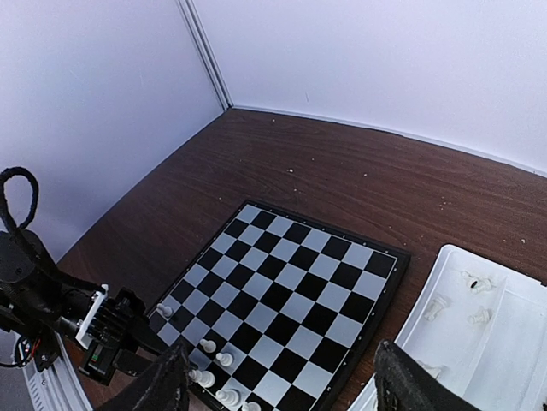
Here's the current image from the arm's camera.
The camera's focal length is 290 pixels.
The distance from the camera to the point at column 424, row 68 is 432 millimetres.
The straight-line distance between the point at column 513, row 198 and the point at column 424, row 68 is 268 millimetres.
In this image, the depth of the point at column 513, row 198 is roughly 354 millimetres.
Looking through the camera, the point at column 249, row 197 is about 516 millimetres away.
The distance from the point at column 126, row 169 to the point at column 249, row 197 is 395 millimetres.
